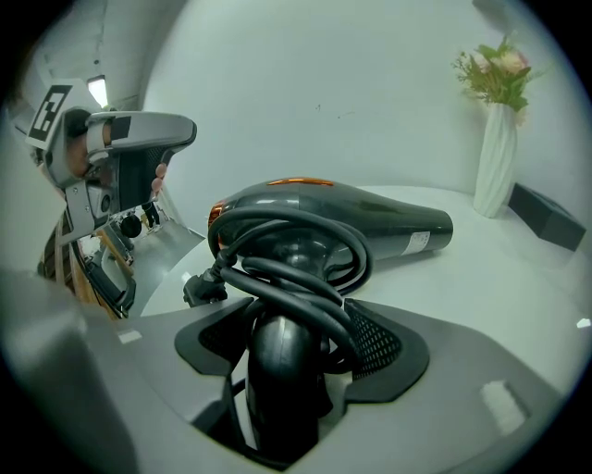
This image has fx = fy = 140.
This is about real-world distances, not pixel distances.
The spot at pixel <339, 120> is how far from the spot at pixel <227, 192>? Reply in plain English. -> My estimate is 703 mm.
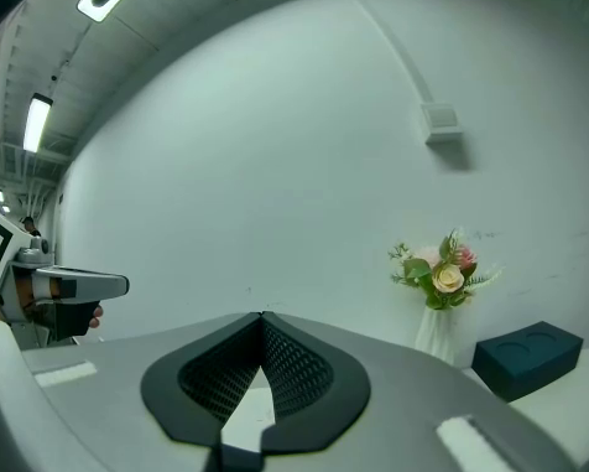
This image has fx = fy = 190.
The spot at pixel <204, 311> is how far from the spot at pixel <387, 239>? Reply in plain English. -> My estimate is 541 mm.
